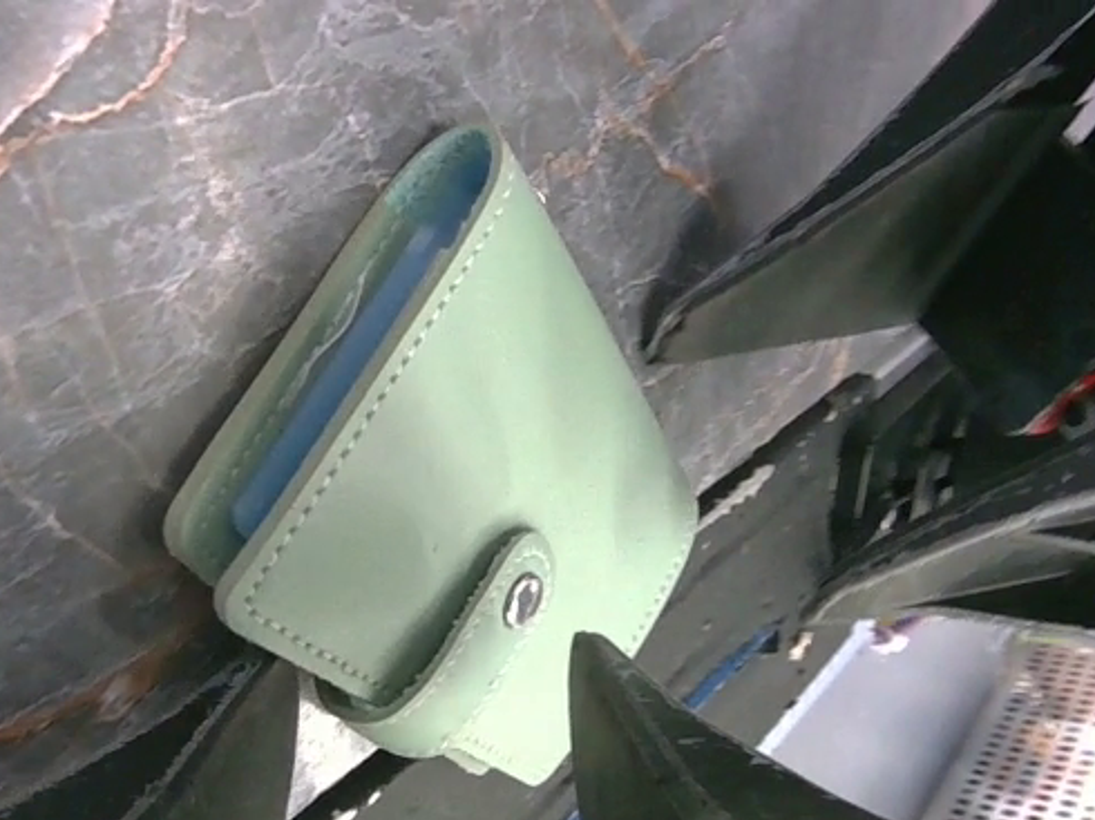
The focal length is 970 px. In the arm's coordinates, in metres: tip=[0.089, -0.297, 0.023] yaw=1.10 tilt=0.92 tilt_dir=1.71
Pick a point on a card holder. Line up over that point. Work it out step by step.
Card holder: at (432, 515)
Going straight down, the gripper lands at: (424, 659)
Error right in the image: about 0.003 m
Error up in the image: about 0.024 m
Image right, in the arm's axes = (cos(yaw), sin(yaw)) = (cos(1.10), sin(1.10)) = (0.454, 0.891)
Image up, in the arm's axes = (-sin(yaw), cos(yaw)) = (-0.891, 0.454)
Move = error right * image right + error up * image up = 0.003 * (0.454, 0.891) + 0.024 * (-0.891, 0.454) = (-0.020, 0.014) m
Goal = tip + move = (0.089, -0.297) + (-0.020, 0.014) = (0.069, -0.283) m
Distance to move = sqrt((-0.020)^2 + 0.014^2) = 0.024 m
Lined up to begin with (within 0.02 m)? 0.024 >= 0.02, so no
